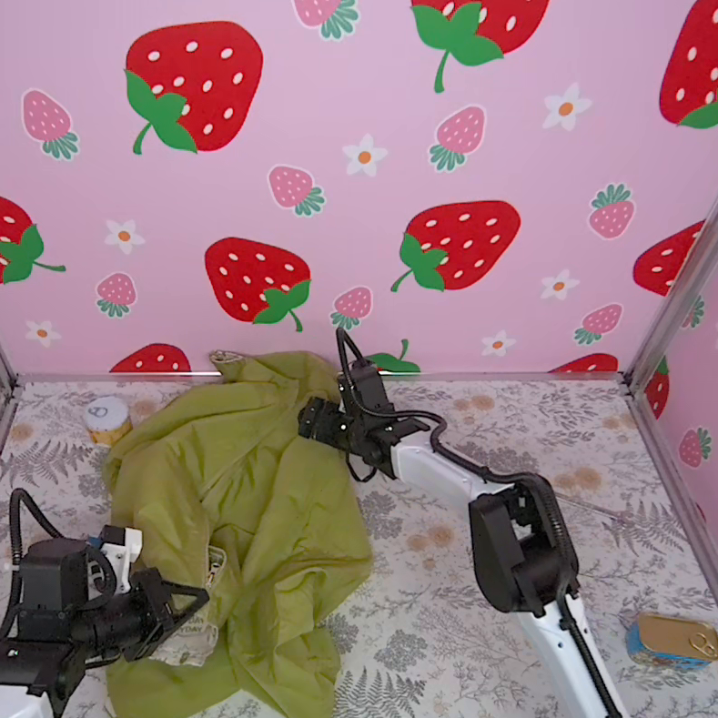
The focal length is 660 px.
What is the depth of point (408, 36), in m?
0.83
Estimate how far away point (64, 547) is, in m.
0.67
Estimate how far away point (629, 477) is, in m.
1.10
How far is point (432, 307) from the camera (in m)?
1.16
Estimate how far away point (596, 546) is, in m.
1.02
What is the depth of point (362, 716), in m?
0.86
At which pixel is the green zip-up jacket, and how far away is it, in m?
(235, 481), 1.052 m
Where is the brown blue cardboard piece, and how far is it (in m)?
(677, 642), 0.880 m
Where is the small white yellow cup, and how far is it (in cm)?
(106, 419), 111.2 cm
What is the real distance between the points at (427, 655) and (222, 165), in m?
0.75
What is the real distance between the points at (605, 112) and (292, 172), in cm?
43.8
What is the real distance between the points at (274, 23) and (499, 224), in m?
0.45
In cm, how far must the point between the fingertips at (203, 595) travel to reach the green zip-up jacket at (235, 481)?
27.8
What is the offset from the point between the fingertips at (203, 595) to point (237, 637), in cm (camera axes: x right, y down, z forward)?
3.5, 7.3, 7.7
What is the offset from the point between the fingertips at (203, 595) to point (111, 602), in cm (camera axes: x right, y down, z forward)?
-8.6, -1.4, -9.3
